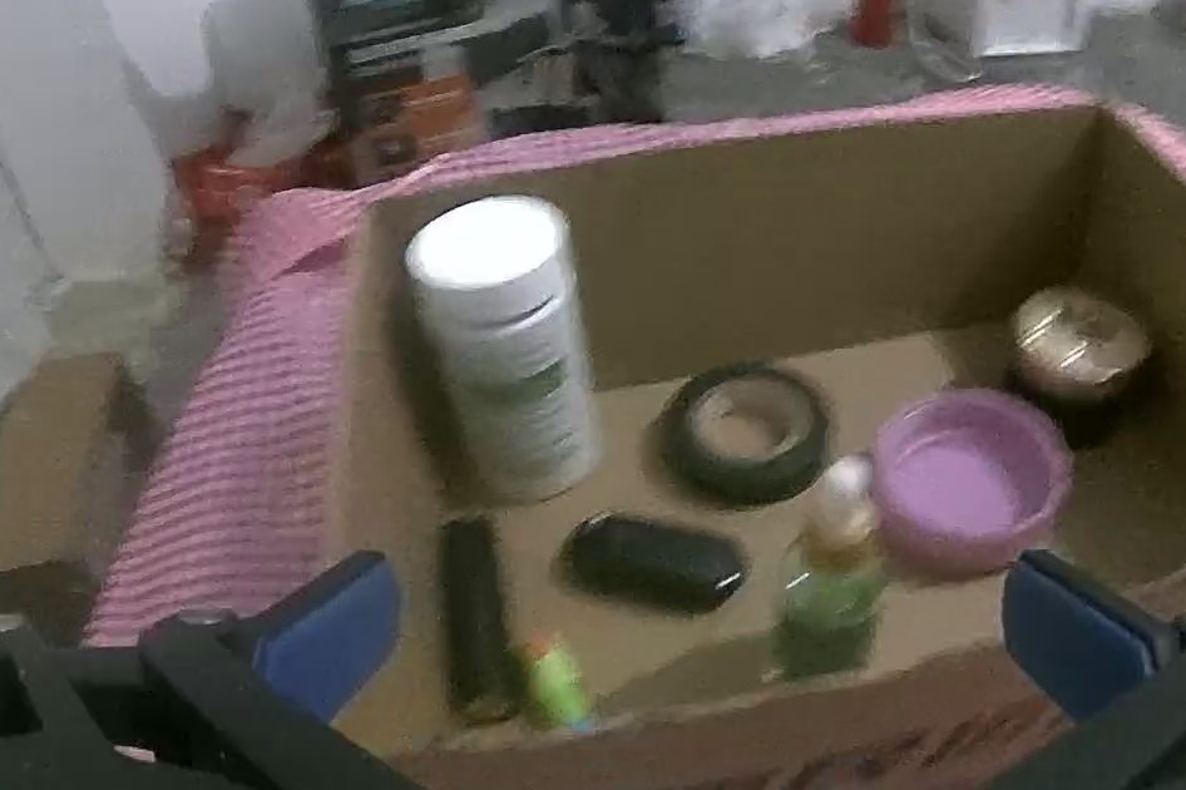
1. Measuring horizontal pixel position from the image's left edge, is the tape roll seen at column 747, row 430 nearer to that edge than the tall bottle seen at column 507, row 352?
No.
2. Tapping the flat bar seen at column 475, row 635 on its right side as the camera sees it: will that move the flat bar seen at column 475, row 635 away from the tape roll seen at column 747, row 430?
Yes.
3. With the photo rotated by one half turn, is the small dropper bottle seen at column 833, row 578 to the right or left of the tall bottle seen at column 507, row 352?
Left.
